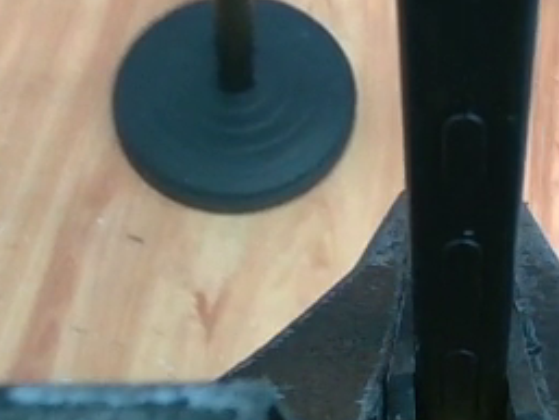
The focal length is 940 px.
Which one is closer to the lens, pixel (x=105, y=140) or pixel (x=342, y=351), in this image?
Pixel (x=342, y=351)
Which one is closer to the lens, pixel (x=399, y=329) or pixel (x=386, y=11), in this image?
Pixel (x=399, y=329)
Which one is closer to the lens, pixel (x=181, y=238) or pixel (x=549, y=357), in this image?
Pixel (x=549, y=357)
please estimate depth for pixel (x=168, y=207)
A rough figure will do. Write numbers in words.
Four hundred forty-one millimetres
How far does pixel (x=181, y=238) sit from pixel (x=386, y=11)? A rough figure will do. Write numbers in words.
One hundred fifty-six millimetres
